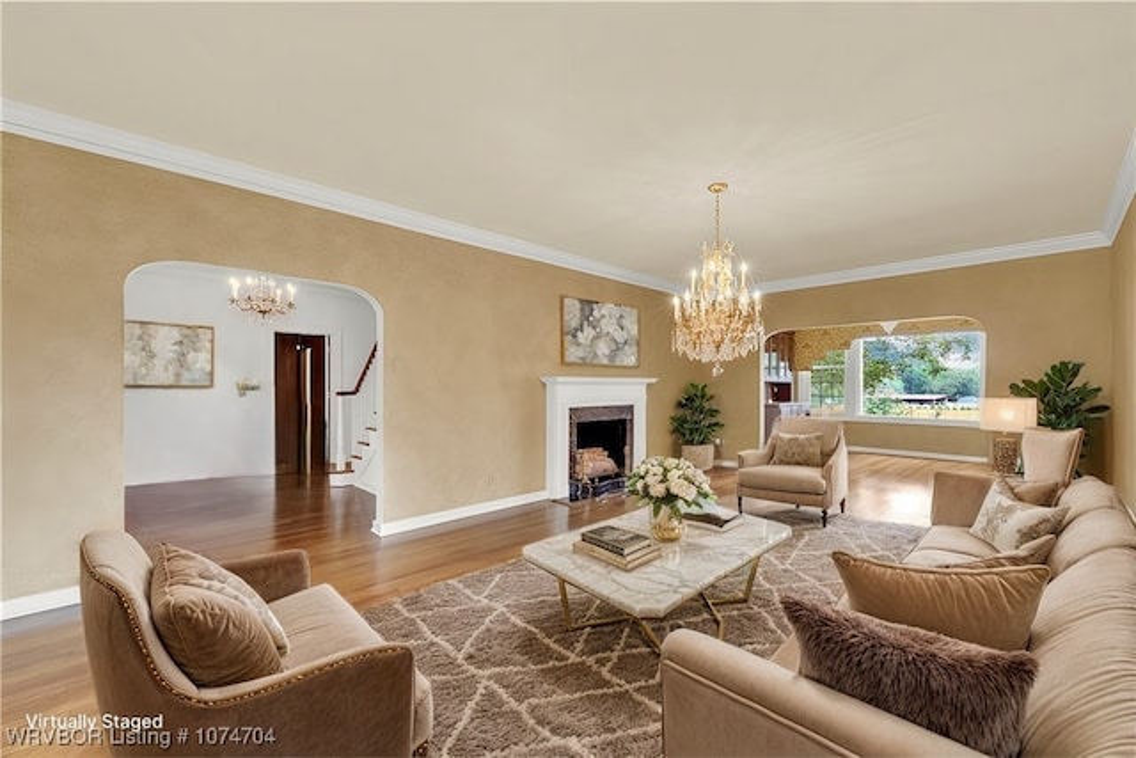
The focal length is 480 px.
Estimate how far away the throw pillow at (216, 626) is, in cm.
115.2
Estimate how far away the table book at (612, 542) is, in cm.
249.0
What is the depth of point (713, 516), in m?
3.010
